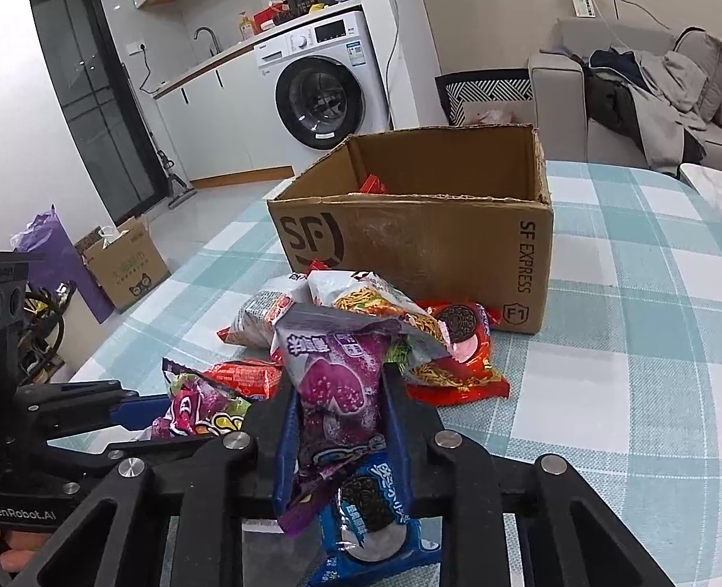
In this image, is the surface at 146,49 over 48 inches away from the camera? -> Yep
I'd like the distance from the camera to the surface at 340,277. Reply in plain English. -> Maybe 9.1 inches.
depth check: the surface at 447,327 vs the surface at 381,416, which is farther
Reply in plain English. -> The surface at 447,327, it's more distant.
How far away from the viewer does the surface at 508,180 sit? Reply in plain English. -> Roughly 12.9 inches.
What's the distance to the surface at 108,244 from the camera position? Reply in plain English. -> It's about 50.3 inches away.
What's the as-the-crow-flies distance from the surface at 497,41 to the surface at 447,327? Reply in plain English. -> Somewhere around 83.3 inches.
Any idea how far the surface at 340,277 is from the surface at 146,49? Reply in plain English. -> Close to 123.0 inches.
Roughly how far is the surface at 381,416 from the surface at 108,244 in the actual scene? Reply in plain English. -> I'd say 65.2 inches.
